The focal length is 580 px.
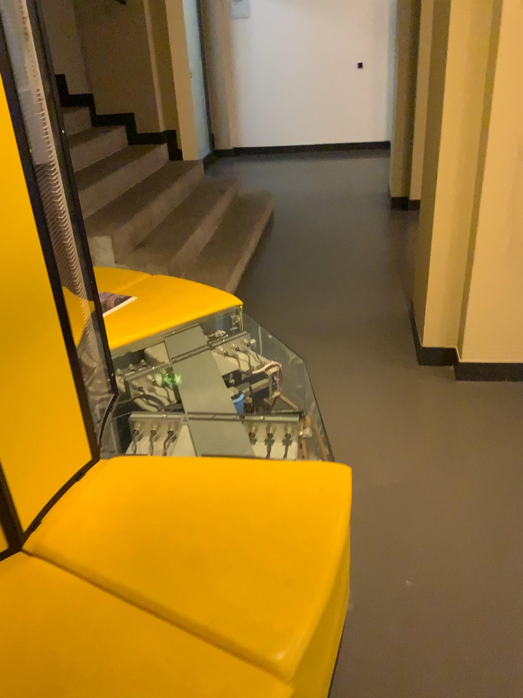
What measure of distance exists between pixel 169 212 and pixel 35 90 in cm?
293

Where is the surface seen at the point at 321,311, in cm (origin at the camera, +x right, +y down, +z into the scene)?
(34, -17, 320)

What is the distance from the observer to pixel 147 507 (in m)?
1.19

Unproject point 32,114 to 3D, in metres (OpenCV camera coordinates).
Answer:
(-0.44, -0.44, 1.12)

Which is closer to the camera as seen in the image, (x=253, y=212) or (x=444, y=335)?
(x=444, y=335)

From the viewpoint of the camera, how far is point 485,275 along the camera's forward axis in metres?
2.26

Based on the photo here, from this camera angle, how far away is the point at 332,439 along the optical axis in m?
2.19

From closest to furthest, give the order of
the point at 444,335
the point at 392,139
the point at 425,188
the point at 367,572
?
the point at 367,572, the point at 425,188, the point at 444,335, the point at 392,139

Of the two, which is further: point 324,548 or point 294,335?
point 294,335

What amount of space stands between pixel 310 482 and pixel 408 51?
4.31 m

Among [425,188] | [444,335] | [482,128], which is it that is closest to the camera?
[482,128]

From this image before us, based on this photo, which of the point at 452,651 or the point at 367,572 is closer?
the point at 452,651

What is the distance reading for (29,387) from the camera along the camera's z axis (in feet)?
3.75

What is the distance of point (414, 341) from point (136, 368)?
54.7 inches

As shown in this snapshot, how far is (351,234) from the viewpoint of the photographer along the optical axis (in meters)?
4.33

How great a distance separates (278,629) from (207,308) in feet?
4.43

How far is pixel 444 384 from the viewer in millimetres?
2482

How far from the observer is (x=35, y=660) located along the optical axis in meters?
0.91

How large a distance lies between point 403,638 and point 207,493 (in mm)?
671

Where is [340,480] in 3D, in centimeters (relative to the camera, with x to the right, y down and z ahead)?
(17, 30, 124)

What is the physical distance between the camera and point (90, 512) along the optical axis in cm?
119

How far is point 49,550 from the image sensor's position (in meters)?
1.11

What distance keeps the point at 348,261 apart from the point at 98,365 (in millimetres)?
2628
